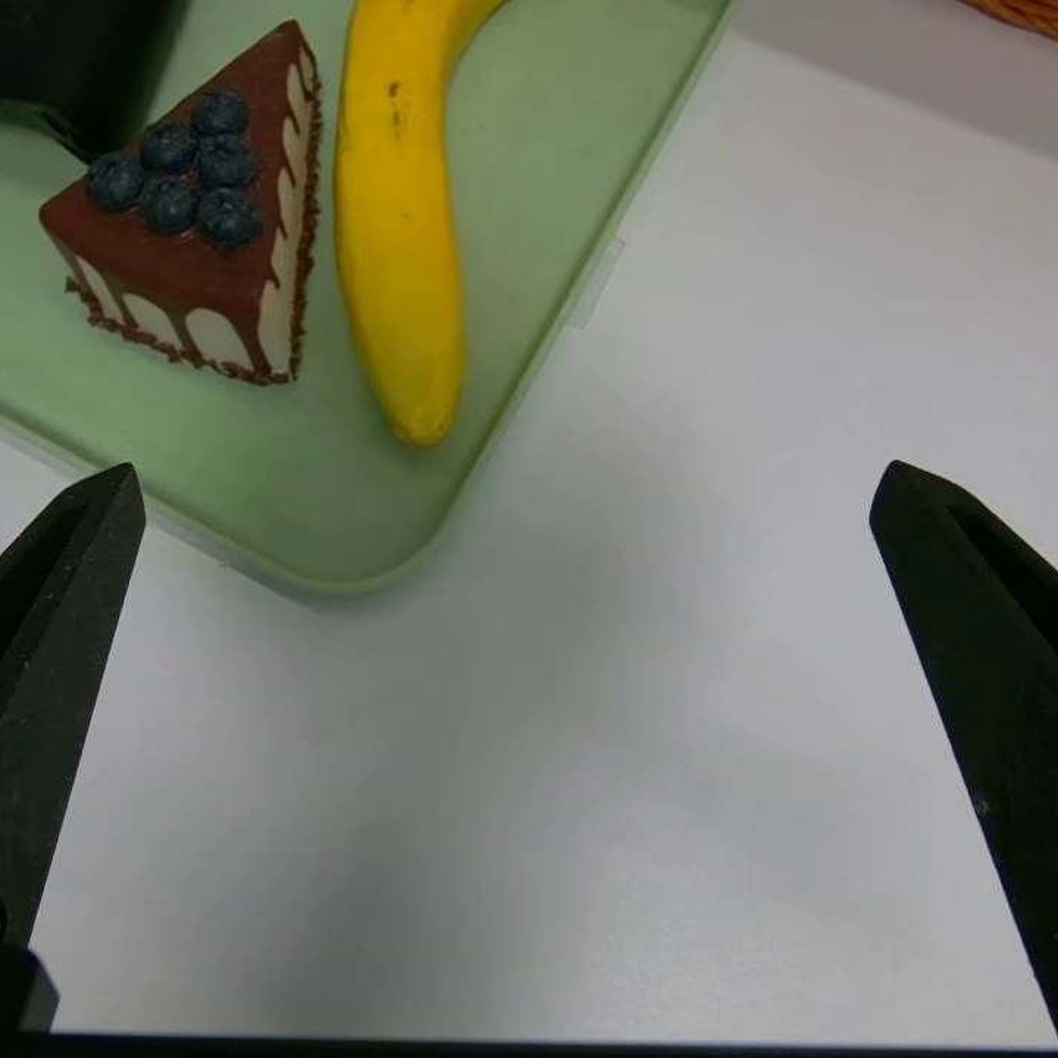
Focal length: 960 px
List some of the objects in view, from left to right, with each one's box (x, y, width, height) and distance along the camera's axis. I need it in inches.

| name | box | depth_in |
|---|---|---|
| chocolate cake slice | [40, 22, 280, 363] | 9.7 |
| yellow banana | [334, 0, 170, 447] | 10.0 |

